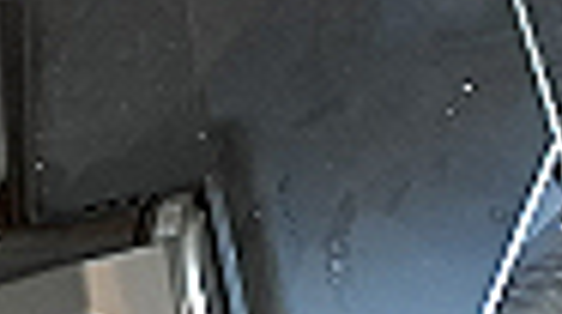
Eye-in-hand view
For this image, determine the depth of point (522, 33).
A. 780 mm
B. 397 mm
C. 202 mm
B
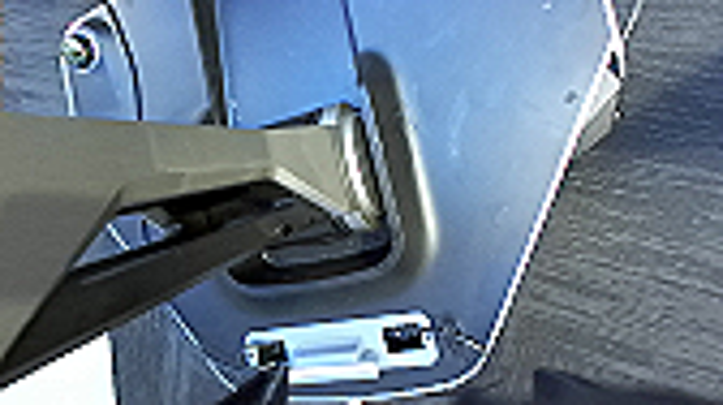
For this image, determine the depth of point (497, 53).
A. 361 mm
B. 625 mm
A
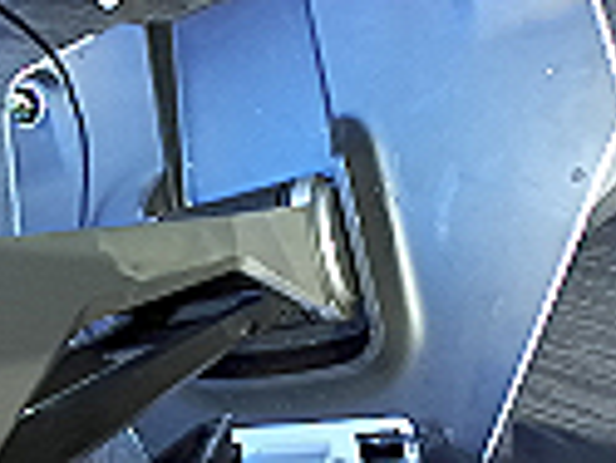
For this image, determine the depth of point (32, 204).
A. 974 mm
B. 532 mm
B
